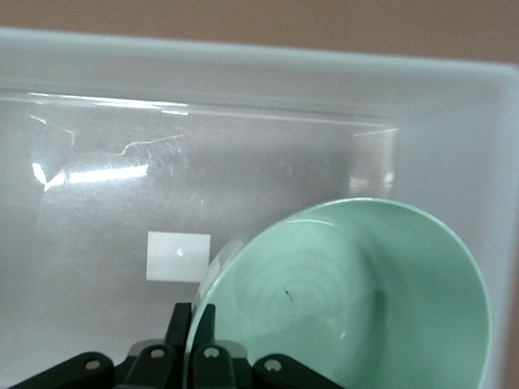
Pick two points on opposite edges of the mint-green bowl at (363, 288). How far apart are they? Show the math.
Physical size ≈ 10.4 cm
Edges: (220, 254), (489, 340)
Apparent size = √((489 − 220)² + (340 − 254)²) = 282 px
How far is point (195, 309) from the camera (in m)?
0.140
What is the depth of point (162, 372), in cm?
10.8
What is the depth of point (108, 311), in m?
0.268
